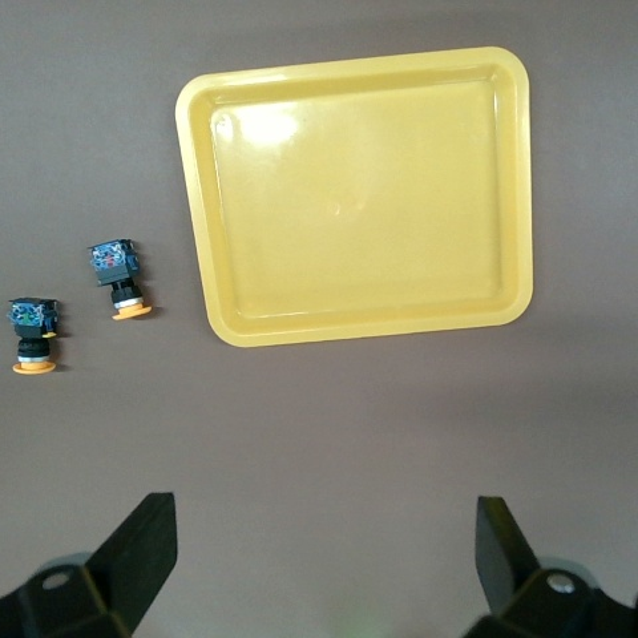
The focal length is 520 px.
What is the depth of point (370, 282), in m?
0.55
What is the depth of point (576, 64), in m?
0.49
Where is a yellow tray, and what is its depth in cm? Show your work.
Pixel: (359, 186)
Edge pixels: (191, 213), (529, 182)
Span in the image = √((529 − 191)² + (213 − 182)²) = 339 px
Actual span ≈ 33.1 cm
Distance from the camera = focal length × actual span / span in the image = 520 × 33.1 / 339 = 50.8 cm
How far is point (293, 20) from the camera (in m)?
0.49
